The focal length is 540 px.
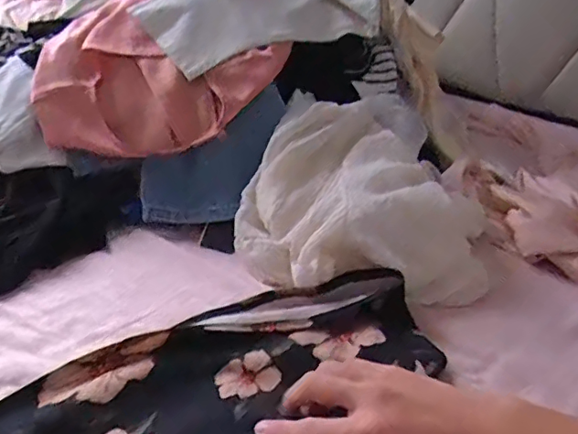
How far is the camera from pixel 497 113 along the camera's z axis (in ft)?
4.281

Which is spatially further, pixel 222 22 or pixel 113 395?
pixel 222 22

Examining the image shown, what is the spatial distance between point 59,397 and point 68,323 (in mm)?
120

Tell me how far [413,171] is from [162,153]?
33.7 cm

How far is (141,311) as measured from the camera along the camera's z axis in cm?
58.0

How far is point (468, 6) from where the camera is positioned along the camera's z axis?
1599 millimetres

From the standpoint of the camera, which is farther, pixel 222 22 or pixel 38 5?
pixel 38 5

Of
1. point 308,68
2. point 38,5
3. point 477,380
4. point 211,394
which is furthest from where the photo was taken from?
point 38,5

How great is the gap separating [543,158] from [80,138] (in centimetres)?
97.4

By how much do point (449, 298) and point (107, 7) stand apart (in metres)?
0.638

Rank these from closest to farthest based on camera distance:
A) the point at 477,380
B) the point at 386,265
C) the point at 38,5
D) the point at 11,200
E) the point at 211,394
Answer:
the point at 211,394, the point at 477,380, the point at 386,265, the point at 11,200, the point at 38,5

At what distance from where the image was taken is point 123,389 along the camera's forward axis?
0.456 meters

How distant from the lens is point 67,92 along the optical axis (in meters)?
0.732

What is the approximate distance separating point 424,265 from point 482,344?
10.3cm

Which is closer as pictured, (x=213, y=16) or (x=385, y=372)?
(x=385, y=372)

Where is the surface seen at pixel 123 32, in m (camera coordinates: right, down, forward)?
(-0.242, -0.269, 0.792)

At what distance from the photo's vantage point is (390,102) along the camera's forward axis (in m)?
0.848

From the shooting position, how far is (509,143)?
1.251 meters

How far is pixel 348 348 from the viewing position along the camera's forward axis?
529mm

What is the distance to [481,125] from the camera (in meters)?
1.281

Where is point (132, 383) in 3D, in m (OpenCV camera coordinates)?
(-0.133, 0.141, 0.460)

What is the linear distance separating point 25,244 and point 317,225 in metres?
0.342

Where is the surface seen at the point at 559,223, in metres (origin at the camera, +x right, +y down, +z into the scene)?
(0.375, 0.010, 0.755)
